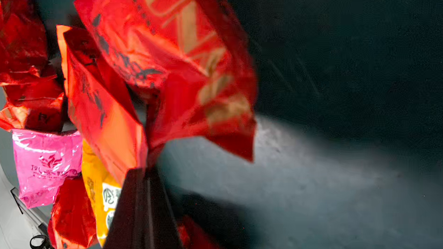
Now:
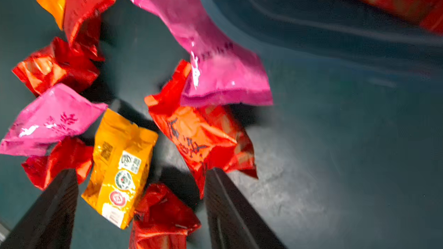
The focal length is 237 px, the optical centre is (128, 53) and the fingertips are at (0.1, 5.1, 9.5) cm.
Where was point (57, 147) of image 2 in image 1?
[56, 196]
